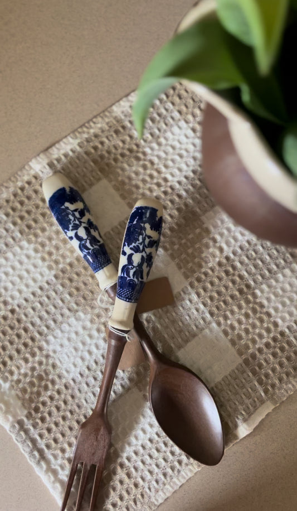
Question: Estimate the distance between the camera and the wooden salad spoon. Reply in plain English.
Answer: Looking through the camera, the wooden salad spoon is about 50.4 cm away.

Question: how far away is the blue and white porcelain handle at column 136, row 259 from the wooden salad spoon at column 165, row 374
Reply in plain English.
Answer: From the wooden salad spoon at column 165, row 374 to the blue and white porcelain handle at column 136, row 259 it is 10.0 cm.

Question: How far is pixel column 88, row 77 from pixel column 165, row 72? Reply in plain English.
Answer: distance from pixel column 88, row 77 to pixel column 165, row 72 is roughly 26.5 cm

Question: what is distance between pixel column 125, row 35 and pixel column 25, row 256
Reply in plain English.
Answer: Going straight from pixel column 125, row 35 to pixel column 25, row 256 covers 21.4 cm.

Question: Give me the depth of pixel column 25, row 256. Reply in plain English.
Answer: From the viewpoint of this photo, pixel column 25, row 256 is 52.9 cm away.

Question: Which of pixel column 165, row 72 and pixel column 88, row 77 is at the front, depth-wise? Reply in plain English.
Answer: Weighing pixel column 165, row 72 against pixel column 88, row 77 for camera distance, the nearer is pixel column 165, row 72.

